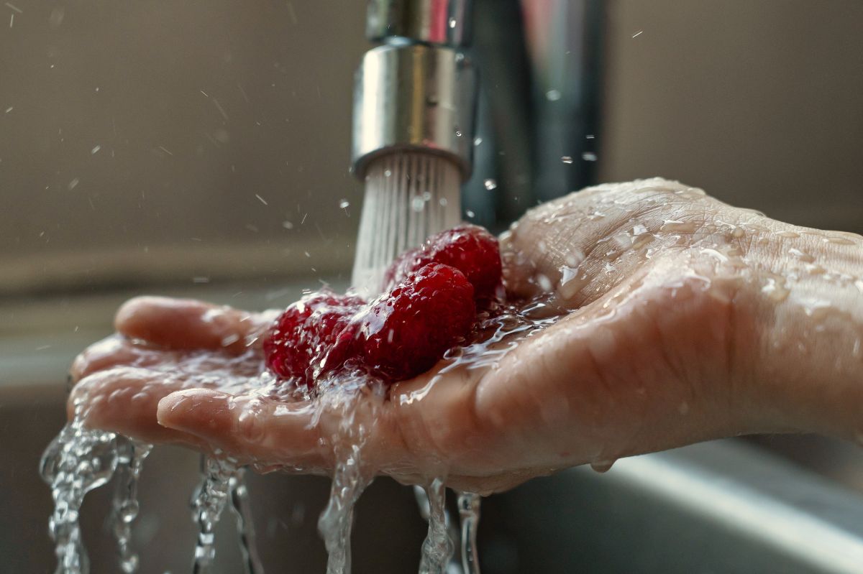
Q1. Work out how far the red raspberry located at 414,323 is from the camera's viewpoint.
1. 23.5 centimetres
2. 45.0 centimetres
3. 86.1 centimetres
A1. 1.

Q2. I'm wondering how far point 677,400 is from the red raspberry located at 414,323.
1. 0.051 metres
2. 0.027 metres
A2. 1.

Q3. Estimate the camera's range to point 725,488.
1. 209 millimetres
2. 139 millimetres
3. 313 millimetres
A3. 3.

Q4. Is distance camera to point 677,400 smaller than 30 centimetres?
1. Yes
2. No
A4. 1.

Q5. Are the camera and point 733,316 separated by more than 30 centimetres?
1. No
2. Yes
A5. 1.

